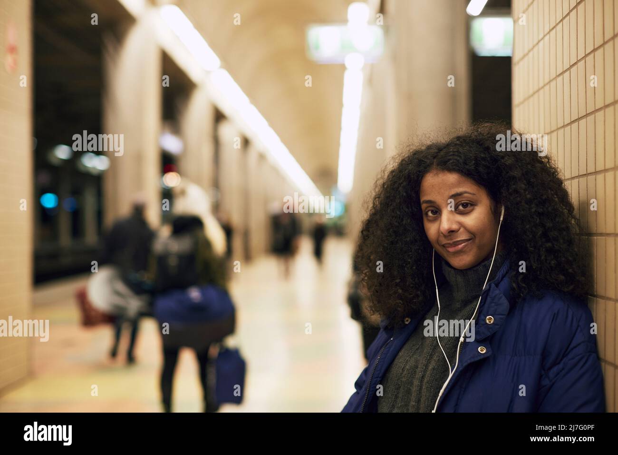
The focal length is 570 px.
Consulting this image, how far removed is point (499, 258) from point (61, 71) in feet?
52.9

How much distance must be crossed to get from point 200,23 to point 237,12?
3.24 meters

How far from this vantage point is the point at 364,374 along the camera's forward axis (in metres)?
1.89

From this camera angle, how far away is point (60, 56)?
13.8 m

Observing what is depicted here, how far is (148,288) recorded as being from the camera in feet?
19.5

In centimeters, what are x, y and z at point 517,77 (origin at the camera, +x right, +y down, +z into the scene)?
(86, -61, 234)

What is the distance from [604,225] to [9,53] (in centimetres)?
577

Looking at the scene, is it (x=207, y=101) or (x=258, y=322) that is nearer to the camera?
(x=258, y=322)

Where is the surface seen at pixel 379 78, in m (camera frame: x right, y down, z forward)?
(1.57, -3.34, 12.78)

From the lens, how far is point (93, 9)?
9305 millimetres

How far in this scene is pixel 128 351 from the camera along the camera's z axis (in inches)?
268

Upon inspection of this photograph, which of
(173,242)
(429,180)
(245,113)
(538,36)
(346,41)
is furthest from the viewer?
(245,113)

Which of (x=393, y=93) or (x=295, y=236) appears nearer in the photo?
(x=393, y=93)

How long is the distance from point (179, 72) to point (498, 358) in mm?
13150

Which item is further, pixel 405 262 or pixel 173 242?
pixel 173 242

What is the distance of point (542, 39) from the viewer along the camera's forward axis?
6.59ft

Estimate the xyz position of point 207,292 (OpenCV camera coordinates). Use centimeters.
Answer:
(-74, 48, 418)

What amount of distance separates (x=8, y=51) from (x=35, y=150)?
15.7m

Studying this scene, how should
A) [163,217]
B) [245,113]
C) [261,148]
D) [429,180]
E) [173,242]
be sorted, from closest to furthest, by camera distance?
[429,180]
[173,242]
[163,217]
[245,113]
[261,148]

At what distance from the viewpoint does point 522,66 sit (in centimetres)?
226

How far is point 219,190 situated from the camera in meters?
22.0

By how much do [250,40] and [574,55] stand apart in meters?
18.1

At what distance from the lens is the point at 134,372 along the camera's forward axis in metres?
6.34
